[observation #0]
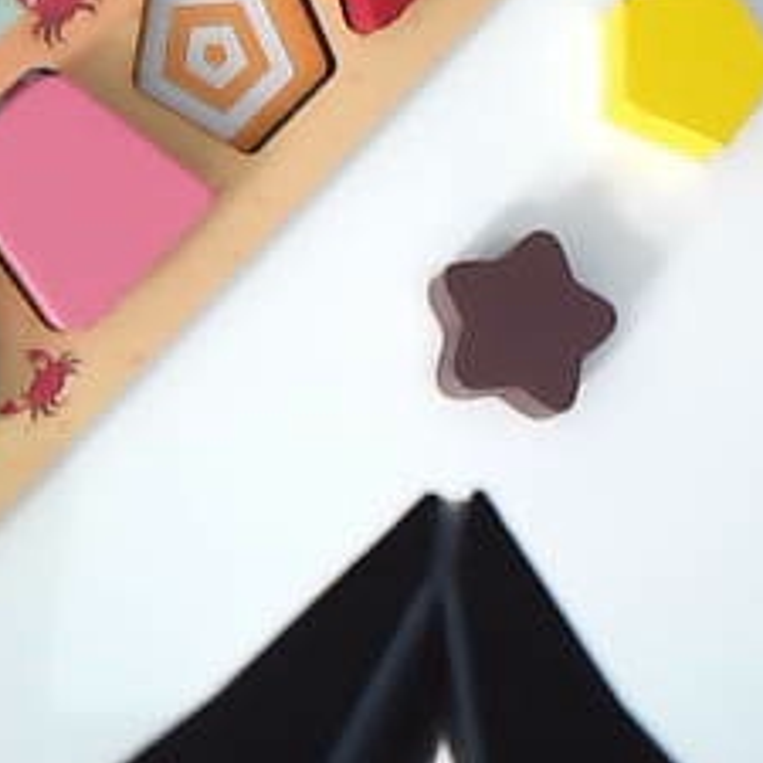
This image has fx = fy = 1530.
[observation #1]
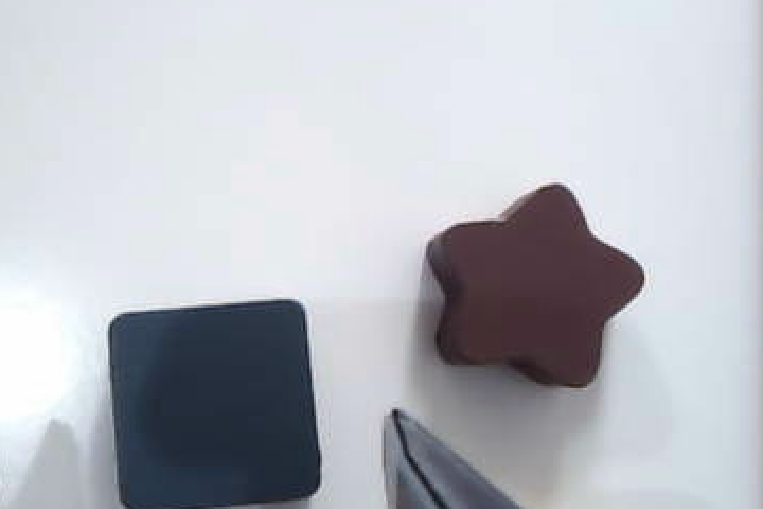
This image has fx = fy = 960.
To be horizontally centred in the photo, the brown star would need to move left.
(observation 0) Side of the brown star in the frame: right.
